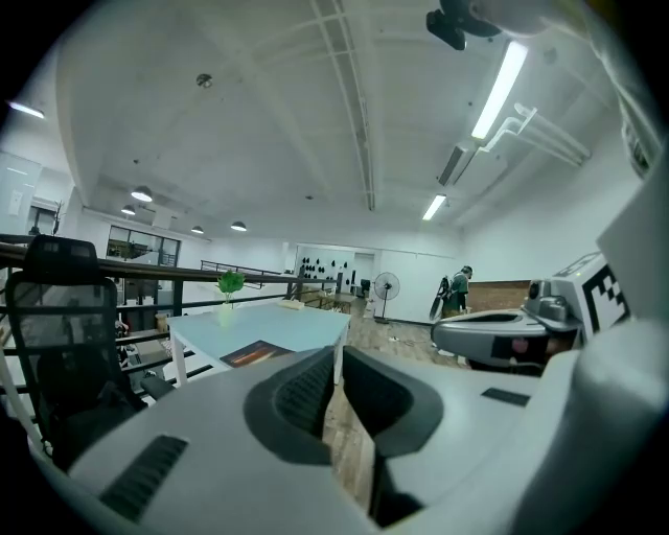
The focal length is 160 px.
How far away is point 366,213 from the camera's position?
4.697m

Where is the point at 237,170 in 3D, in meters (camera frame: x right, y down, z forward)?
(-2.475, -2.515, 3.308)

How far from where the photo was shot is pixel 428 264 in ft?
13.895

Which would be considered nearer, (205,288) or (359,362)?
(359,362)

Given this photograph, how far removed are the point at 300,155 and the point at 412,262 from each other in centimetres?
400.4

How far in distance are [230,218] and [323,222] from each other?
13.321ft

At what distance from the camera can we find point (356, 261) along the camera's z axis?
19.339ft

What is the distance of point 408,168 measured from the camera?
8.924 feet

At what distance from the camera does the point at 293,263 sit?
5510 mm

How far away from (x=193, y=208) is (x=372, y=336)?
7720 mm

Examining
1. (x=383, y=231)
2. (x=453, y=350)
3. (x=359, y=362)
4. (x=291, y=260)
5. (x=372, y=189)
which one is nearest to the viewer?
(x=359, y=362)

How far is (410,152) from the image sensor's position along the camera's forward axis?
2.286 meters

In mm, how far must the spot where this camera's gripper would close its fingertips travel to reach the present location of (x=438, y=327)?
96

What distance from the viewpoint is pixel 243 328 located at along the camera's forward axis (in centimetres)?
74.3

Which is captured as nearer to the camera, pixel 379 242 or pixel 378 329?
pixel 378 329

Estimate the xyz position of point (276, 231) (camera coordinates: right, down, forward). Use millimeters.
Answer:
(-2054, -1320, 5358)

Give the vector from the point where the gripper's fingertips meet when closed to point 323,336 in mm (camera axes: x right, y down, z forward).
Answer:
(-68, 333, 733)

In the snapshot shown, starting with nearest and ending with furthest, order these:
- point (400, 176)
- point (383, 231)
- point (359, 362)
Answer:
point (359, 362) → point (400, 176) → point (383, 231)

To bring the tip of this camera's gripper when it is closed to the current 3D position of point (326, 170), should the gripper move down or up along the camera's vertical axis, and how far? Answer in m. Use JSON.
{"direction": "up", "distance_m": 2.348}

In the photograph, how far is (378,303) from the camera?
15.236 ft

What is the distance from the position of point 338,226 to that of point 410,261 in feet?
8.051

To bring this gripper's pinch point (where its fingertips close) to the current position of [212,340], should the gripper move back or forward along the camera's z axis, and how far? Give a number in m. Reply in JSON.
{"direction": "forward", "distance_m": 0.429}

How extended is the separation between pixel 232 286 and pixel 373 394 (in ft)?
2.775

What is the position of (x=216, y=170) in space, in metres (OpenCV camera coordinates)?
(-3.104, -2.592, 3.215)

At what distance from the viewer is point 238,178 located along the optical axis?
11.853 feet

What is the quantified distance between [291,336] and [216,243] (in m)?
7.340

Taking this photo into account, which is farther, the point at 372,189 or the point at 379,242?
the point at 379,242
